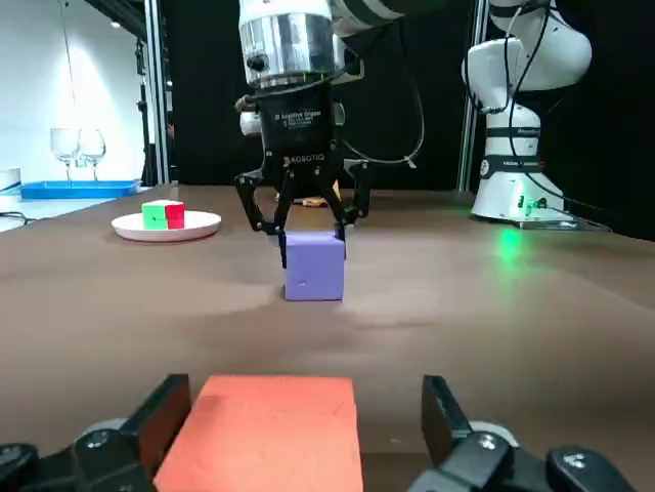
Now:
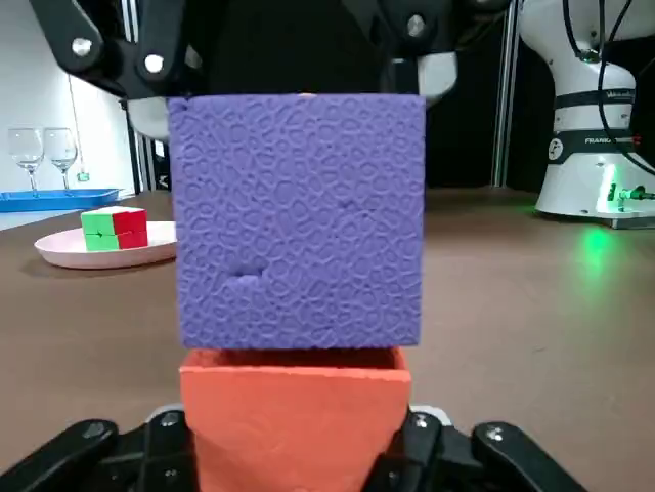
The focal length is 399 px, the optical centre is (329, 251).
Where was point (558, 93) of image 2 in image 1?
[488, 126]
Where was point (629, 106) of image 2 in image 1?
[536, 139]
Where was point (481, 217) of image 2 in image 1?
[429, 217]
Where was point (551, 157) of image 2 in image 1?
[481, 173]
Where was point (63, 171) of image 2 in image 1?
[94, 165]
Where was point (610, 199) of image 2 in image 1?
[520, 206]
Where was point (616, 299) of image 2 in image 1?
[472, 267]
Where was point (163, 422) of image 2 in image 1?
on the gripper
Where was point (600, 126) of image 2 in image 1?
[511, 153]
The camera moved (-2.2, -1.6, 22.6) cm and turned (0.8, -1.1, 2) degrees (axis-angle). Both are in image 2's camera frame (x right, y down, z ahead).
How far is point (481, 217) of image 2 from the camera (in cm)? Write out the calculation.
Match in image 1: (429, 217)
Lens distortion: small
Without the rotation = (429, 217) rotated by (-0.8, 1.1, -2) degrees = (436, 219)
Parallax in x = 436 - 481 = -45 px
Pixels from centre = 436 - 329 = 107 px
Depth = (focal length * move right - pixels from centre * move ahead) / parallax = (399 * (-2.2) - 107 * 22.6) / (-45) = (-877.8 - 2418.2) / (-45) = -3296 / (-45) = 73.2 cm
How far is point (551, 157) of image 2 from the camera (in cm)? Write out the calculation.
Match in image 1: (481, 173)
Lens distortion: small
Without the rotation = (481, 173) rotated by (-0.8, 1.1, -2) degrees = (487, 173)
Parallax in x = 487 - 551 = -64 px
Pixels from centre = 487 - 329 = 158 px
Depth = (focal length * move right - pixels from centre * move ahead) / parallax = (399 * (-2.2) - 158 * 22.6) / (-64) = (-877.8 - 3570.8) / (-64) = -4448.6 / (-64) = 69.5 cm
